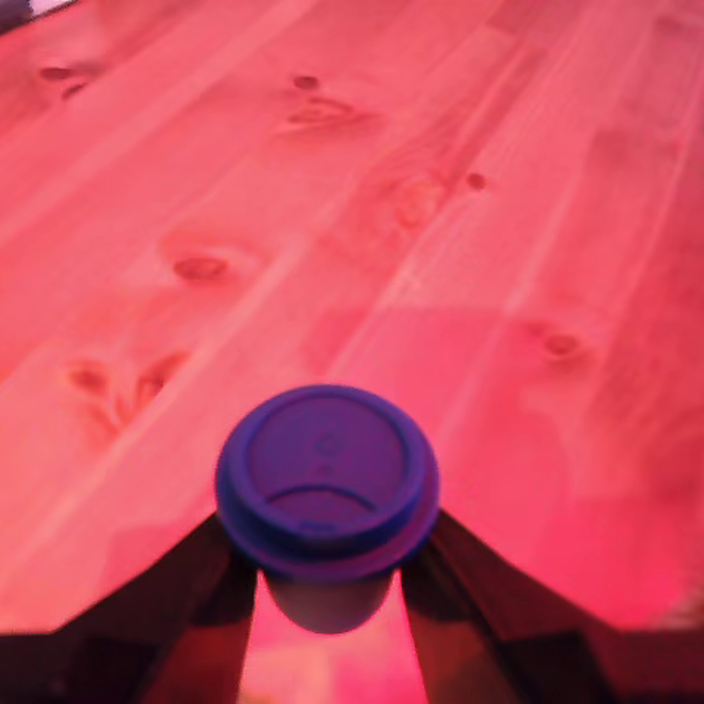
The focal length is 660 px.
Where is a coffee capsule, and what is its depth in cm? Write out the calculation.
Location: (326, 477)
Opposite edges: (214, 484), (437, 484)
Size in the image = 437 − 214 = 223 px
Physical size ≈ 3.5 cm
Depth = focal length × physical size / size in the image = 660 × 3.5 / 223 = 10.4 cm
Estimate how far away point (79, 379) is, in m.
0.239
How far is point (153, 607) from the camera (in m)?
0.083
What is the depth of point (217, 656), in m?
0.094
